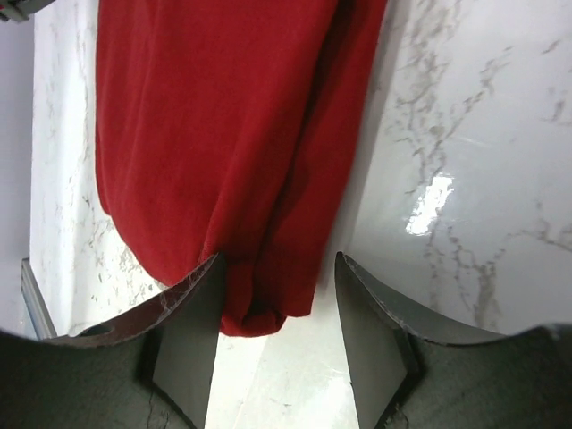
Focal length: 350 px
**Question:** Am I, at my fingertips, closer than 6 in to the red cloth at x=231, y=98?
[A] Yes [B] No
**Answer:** [A] Yes

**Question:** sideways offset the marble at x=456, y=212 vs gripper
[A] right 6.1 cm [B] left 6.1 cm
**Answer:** [A] right 6.1 cm

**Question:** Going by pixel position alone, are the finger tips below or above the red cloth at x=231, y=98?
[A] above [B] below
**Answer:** [B] below

